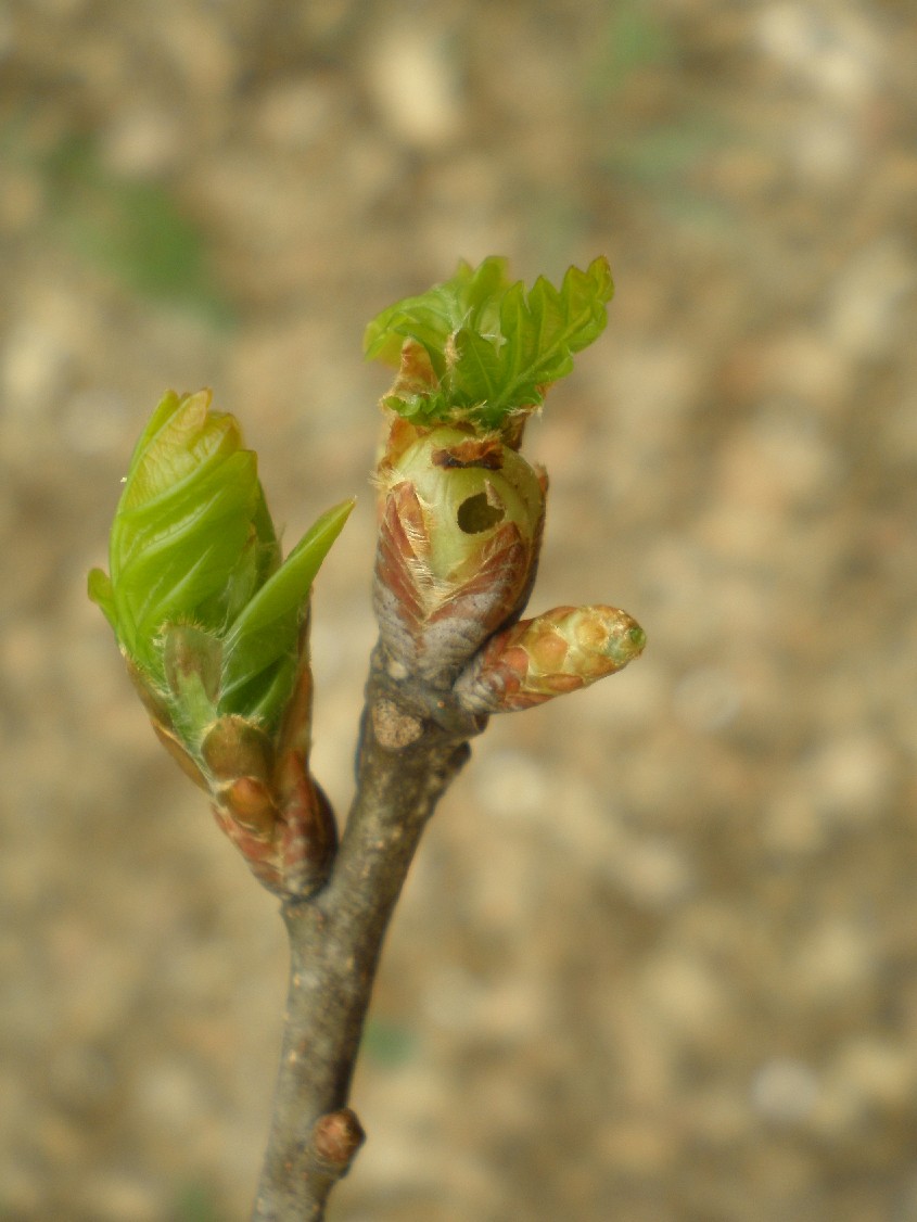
longest dimension the bud located at (221, 629)
Round it.
Estimated 2 cm.
What is the distance between the camera and the green leaf located at (492, 340)? Round it.
I'd estimate 6 cm.
